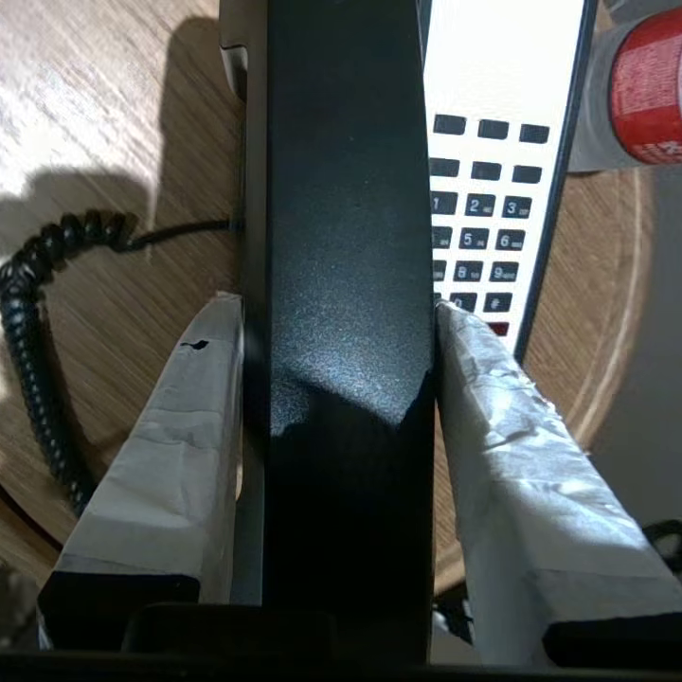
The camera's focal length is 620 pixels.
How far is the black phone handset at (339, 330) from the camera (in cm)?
10.1
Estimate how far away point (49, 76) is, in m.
0.25
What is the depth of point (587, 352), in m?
0.38
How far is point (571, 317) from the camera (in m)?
0.37
